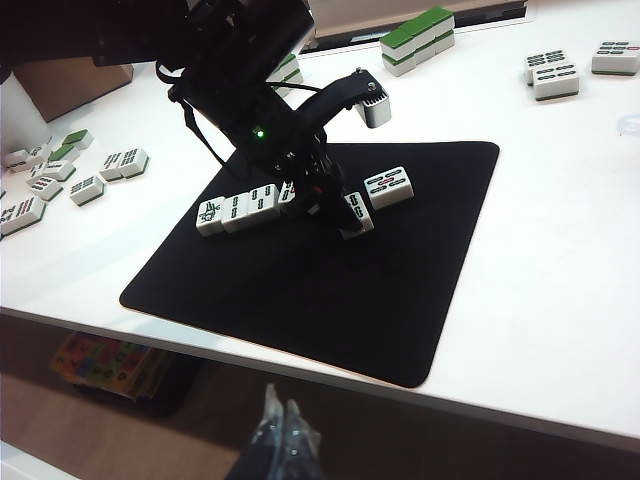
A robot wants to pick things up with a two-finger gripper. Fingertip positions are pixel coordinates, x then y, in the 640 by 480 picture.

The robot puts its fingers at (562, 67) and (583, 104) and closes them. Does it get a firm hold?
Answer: No

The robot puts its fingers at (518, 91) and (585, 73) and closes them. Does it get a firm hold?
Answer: Yes

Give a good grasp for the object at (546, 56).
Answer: [[519, 87], [581, 72]]

